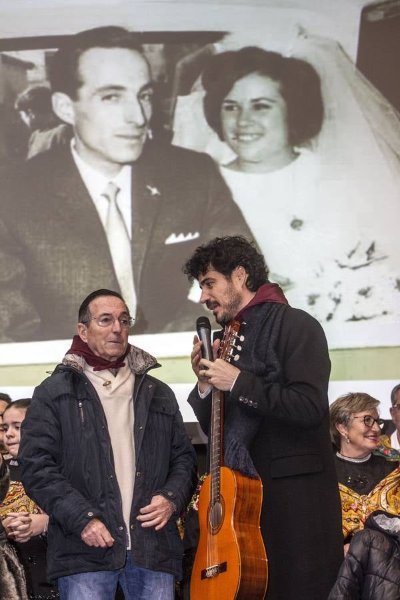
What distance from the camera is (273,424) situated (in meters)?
5.98

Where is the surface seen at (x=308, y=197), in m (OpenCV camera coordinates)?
(0.66, -0.63, 9.52)

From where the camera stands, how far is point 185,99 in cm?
978

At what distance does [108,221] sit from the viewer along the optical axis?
962 centimetres

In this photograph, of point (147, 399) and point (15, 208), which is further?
point (15, 208)

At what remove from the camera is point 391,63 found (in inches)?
385

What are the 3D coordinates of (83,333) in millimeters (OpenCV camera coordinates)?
(-492, 139, 6567)

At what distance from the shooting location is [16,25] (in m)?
10.0

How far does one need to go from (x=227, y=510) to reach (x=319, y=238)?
3.85 m

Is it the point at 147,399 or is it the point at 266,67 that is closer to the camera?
the point at 147,399

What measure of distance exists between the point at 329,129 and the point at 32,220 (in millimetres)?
1934

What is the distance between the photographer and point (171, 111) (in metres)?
9.80

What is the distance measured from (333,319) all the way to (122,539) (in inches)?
147

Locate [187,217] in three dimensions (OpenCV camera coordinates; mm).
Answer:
(-80, -509, 9596)

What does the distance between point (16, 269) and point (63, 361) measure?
3497mm

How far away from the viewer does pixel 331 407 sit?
875 cm

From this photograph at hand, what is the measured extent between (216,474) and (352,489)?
228cm

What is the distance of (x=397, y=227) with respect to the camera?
9.47 meters

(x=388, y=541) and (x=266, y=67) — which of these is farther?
(x=266, y=67)

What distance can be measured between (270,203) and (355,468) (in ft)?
6.36

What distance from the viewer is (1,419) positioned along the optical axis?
350 inches
